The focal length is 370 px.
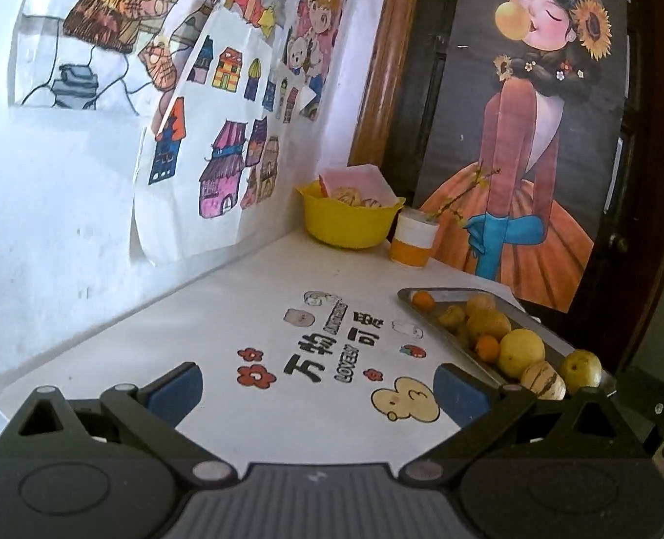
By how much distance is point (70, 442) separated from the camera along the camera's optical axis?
0.177ft

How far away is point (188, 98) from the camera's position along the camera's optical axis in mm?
287

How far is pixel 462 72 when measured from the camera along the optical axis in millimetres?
877

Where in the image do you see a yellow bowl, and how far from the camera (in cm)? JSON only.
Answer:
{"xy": [347, 223], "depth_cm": 64.8}

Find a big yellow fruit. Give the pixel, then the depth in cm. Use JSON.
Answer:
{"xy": [521, 352], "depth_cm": 33.0}

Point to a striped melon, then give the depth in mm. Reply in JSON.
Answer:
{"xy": [543, 379], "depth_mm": 285}

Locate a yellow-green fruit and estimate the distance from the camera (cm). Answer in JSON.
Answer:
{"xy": [584, 370], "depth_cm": 30.2}

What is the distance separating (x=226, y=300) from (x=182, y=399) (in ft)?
0.905

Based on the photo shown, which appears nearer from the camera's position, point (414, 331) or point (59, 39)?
point (59, 39)

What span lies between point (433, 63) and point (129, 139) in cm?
93.4

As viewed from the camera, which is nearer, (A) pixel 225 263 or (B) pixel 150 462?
(B) pixel 150 462

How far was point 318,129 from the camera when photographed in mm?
734

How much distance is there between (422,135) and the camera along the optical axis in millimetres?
956

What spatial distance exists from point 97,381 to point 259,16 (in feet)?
1.345

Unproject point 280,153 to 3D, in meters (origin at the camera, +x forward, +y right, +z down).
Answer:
(0.563, -0.082, -0.189)

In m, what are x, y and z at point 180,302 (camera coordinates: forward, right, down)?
(0.343, -0.154, 0.033)

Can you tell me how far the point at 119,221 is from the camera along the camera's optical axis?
0.842 ft

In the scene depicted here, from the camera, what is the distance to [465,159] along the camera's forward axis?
0.945m

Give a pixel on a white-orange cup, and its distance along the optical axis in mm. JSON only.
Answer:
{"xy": [413, 240], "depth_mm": 670}

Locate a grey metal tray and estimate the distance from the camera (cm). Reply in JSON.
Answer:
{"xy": [452, 337], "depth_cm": 39.8}

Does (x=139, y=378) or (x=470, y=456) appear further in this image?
(x=139, y=378)

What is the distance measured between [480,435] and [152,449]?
7.0cm

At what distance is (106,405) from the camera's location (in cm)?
7.2
